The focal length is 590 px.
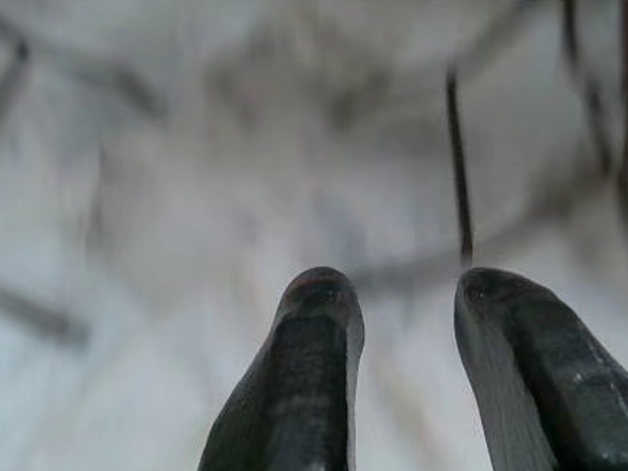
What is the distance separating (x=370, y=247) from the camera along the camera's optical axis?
94.8 cm

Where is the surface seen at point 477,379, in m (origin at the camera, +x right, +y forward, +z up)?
(0.026, 0.091, -0.023)

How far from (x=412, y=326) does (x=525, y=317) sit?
0.80 m

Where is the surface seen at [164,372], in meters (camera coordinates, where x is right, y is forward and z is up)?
(-0.208, 0.826, -0.193)

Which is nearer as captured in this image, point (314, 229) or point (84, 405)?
point (84, 405)

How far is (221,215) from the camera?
0.98 m

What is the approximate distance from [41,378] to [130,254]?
21.9cm

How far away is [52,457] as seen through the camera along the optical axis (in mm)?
784

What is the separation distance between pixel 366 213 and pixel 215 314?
0.31m

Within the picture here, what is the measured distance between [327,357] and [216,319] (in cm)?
82.4

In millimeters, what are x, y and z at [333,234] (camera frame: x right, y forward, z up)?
(33, 965, 1)

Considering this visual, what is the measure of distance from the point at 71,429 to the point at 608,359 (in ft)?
2.81

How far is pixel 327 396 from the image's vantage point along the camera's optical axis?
62 millimetres

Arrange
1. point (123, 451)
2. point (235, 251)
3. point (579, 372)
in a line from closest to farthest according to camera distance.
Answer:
1. point (579, 372)
2. point (123, 451)
3. point (235, 251)

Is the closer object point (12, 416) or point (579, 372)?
point (579, 372)

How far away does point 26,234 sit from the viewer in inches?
37.33

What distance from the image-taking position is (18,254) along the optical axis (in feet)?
3.04

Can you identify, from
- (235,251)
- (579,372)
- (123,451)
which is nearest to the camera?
(579,372)

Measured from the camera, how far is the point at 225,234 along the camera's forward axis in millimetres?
960

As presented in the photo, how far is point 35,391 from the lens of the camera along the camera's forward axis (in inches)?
32.64

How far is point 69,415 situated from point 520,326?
852 millimetres

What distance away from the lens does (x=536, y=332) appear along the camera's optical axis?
0.226ft
